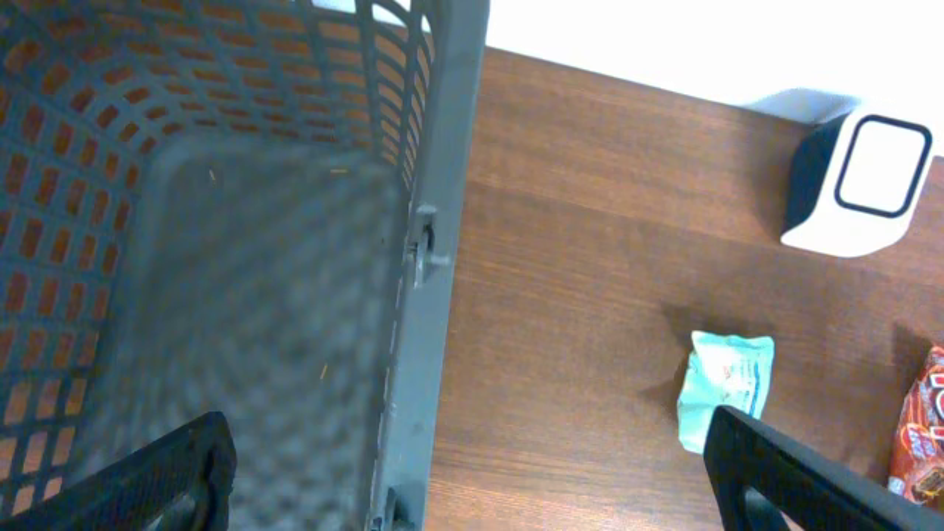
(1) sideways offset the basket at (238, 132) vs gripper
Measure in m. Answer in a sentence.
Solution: The horizontal offset in the image from the tool tip to the basket at (238, 132) is 0.215 m left.
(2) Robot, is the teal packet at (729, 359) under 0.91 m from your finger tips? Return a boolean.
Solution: True
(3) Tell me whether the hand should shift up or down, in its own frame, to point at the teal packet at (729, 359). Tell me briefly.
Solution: You'd move down.
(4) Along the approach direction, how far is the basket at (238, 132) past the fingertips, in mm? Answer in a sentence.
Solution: In the pointing direction, the distance still to close between the jaws and the basket at (238, 132) is 373 mm.
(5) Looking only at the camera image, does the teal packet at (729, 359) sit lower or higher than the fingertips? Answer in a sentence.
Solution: In the camera image, the teal packet at (729, 359) appears higher than the fingertips.
